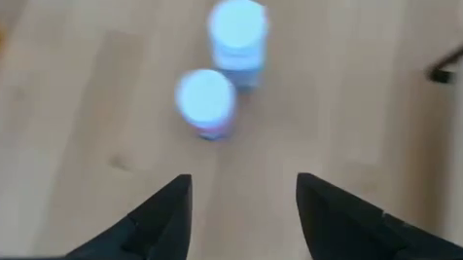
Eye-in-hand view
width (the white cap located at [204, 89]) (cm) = 4
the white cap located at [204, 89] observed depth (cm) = 21
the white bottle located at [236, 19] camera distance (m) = 0.22
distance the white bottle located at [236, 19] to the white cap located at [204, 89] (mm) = 53
